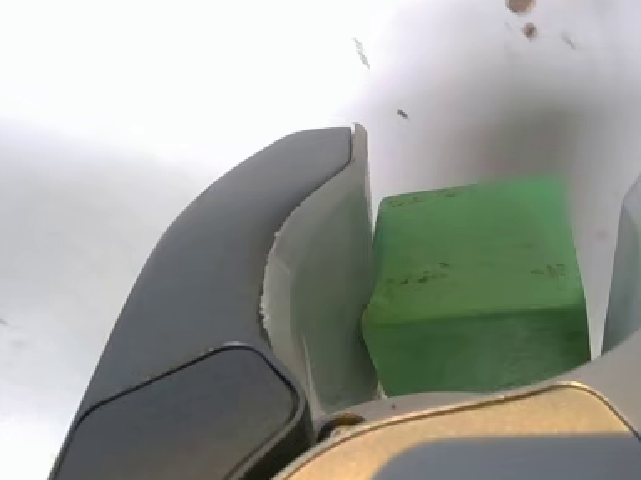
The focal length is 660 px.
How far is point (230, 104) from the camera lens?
0.880 feet

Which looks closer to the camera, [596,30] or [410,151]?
[596,30]

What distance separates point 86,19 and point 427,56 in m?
0.133

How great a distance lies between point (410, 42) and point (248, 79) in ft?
0.218

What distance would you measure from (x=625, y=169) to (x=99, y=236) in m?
0.239

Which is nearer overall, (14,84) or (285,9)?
(285,9)

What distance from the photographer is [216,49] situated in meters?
0.256

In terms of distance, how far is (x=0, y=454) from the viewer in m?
0.401

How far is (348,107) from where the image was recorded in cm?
26.6

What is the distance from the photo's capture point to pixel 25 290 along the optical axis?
330 millimetres

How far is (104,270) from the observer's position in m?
0.321

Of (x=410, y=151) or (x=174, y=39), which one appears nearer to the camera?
(x=174, y=39)

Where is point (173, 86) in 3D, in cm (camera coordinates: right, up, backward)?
(-5.9, 6.3, -26.6)

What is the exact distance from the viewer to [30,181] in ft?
0.968

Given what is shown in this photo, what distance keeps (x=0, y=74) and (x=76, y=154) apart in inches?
1.68

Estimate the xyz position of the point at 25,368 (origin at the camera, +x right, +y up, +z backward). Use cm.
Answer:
(-15.5, -6.8, -36.1)

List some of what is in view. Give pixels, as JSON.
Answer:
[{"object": "green cube", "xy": [479, 285]}]

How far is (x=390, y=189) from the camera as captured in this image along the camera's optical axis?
11.29 inches
